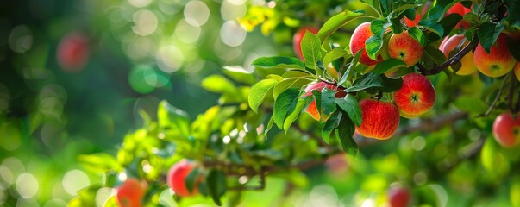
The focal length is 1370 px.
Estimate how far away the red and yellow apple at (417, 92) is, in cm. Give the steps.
Endpoints: (414, 72), (414, 117)
True size ≈ 7.6 cm
Apparent size = 117 − 72 = 45 px
Distance from the camera = focal length × true size / apparent size = 1370 × 7.6 / 45 = 231.4 cm
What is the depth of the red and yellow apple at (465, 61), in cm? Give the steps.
Endpoints: (447, 36), (473, 73)
True size ≈ 8.2 cm
Apparent size = √((473 − 447)² + (73 − 36)²) = 45 px
Distance from the camera = focal length × true size / apparent size = 1370 × 8.2 / 45 = 249.6 cm
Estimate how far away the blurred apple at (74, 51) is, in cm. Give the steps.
Endpoints: (72, 32), (72, 71)
True size ≈ 18.3 cm
Apparent size = 71 − 32 = 39 px
Distance from the camera = focal length × true size / apparent size = 1370 × 18.3 / 39 = 642.8 cm
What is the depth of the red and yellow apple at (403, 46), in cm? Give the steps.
Endpoints: (389, 39), (422, 56)
True size ≈ 6.3 cm
Apparent size = √((422 − 389)² + (56 − 39)²) = 37 px
Distance from the camera = focal length × true size / apparent size = 1370 × 6.3 / 37 = 233.3 cm
